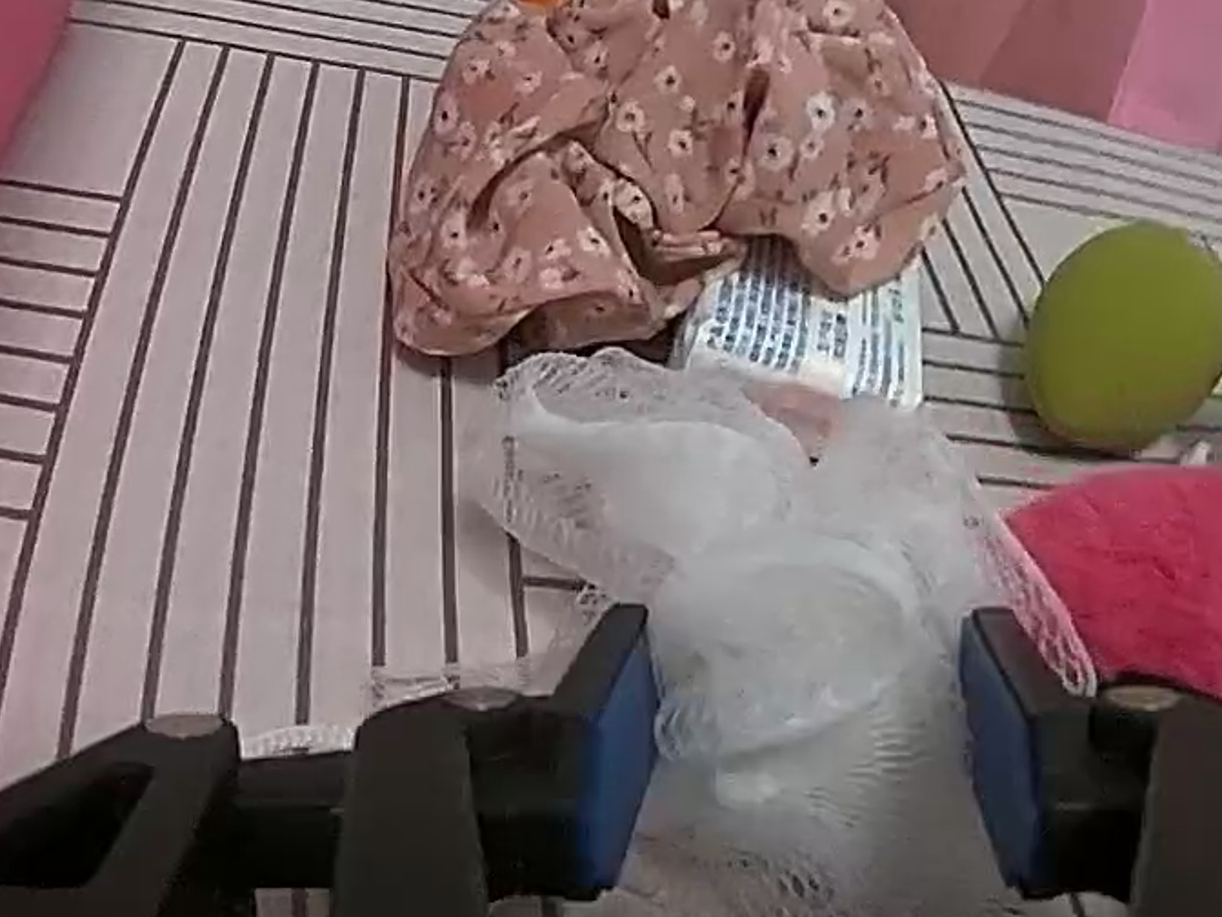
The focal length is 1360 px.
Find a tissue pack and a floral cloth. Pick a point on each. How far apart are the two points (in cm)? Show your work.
Tissue pack: at (808, 326), depth ≈ 22.8 cm
Floral cloth: at (670, 126), depth ≈ 22.0 cm
Difference in the image plane ≈ 4.0 cm
Depth difference = 22.8 - 22.0 = 0.8 cm
Distance = sqrt(difference in the image plane^2 + depth difference^2) = sqrt(4.0^2 + 0.8^2) = 4.1 cm
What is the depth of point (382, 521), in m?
0.192
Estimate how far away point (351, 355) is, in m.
0.216
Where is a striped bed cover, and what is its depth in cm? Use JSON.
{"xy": [199, 382], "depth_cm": 19.8}
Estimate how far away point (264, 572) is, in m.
0.176
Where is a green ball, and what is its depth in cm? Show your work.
Position in the image: (1131, 335)
Edges: (1074, 448), (1184, 228)
Size in the image = sqrt((1184 - 1074)^2 + (448 - 228)^2) = 246 px
True size ≈ 4.9 cm
Depth = focal length * true size / size in the image = 1360 * 4.9 / 246 = 27.1 cm
